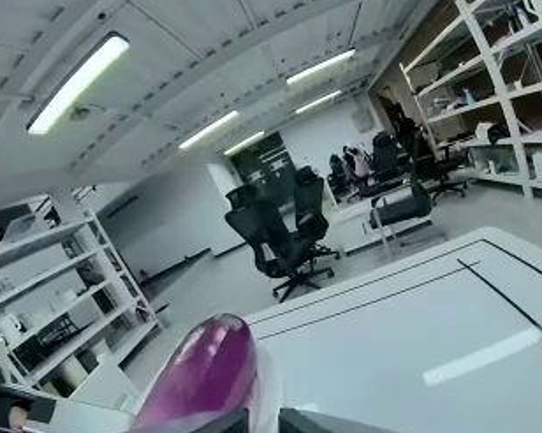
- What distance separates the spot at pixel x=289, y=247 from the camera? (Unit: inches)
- Its depth is about 84 in.
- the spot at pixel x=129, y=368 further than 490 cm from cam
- No
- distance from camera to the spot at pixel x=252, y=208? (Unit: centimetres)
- Estimated at 205 cm.
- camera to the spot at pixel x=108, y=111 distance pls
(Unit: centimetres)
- Somewhere near 281 cm.
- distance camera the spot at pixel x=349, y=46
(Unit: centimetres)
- I'd estimate 446 cm.
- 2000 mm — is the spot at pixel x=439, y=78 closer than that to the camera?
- No
